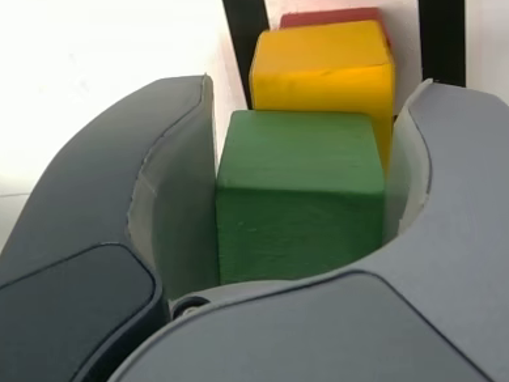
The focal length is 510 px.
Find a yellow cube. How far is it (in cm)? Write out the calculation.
Pixel: (329, 67)
Edges: (251, 96), (393, 96)
Size in the image = 393 − 251 = 142 px
Physical size ≈ 4.1 cm
Depth = focal length × physical size ÷ size in the image = 510 × 4.1 ÷ 142 = 14.7 cm
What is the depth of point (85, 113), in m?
0.262
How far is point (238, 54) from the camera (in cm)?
23.2
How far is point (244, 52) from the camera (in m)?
0.232
